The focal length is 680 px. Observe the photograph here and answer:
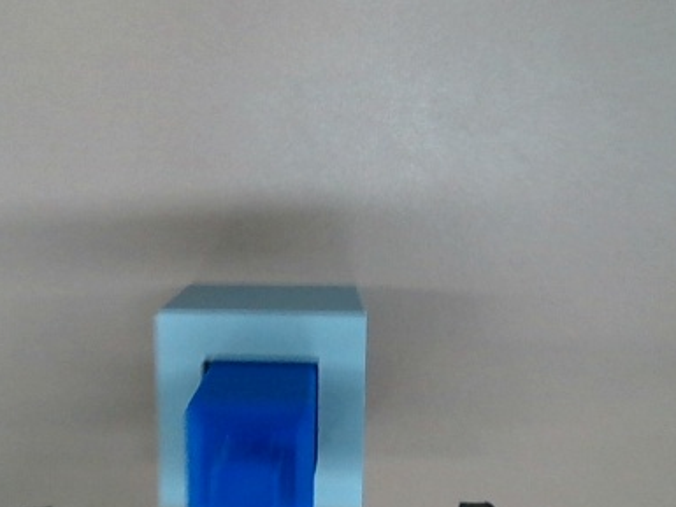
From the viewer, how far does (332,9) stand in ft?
1.180

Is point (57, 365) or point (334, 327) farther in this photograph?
point (57, 365)

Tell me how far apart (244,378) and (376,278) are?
115 millimetres

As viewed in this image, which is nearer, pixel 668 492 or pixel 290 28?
pixel 290 28

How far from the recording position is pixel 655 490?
395mm

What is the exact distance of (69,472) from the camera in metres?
0.383

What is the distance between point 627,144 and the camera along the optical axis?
372 mm

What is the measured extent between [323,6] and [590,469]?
299 mm

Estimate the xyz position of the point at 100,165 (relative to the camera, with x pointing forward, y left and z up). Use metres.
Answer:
(0.365, 0.130, 0.048)

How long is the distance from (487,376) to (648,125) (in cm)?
16.2

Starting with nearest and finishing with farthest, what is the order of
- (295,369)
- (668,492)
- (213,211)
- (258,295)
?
(295,369) → (258,295) → (213,211) → (668,492)

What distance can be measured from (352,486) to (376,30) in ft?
0.764

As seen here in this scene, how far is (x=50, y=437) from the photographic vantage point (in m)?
0.381

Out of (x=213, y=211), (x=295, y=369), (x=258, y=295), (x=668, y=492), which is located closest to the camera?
(x=295, y=369)

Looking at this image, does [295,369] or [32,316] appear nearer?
[295,369]

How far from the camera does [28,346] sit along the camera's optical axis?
1.229ft

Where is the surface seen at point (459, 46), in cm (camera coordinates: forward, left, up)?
(36.4, -6.4, 11.0)

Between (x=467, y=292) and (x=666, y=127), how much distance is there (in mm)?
138

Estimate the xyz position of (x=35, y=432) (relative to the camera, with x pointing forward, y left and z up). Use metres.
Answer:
(0.380, 0.175, -0.104)

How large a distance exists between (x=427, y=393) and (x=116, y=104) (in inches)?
9.24

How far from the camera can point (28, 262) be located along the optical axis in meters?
0.369

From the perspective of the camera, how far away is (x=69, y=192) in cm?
36.6

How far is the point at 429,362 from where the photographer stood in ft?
1.255
